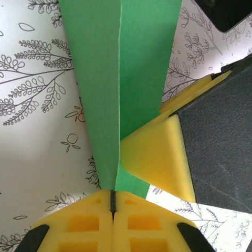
fingertips to the paper seen at (102, 89), full move in tool frame pls
Measure in centimetres.
0.5 left, 4.5 up and 2.7 forward
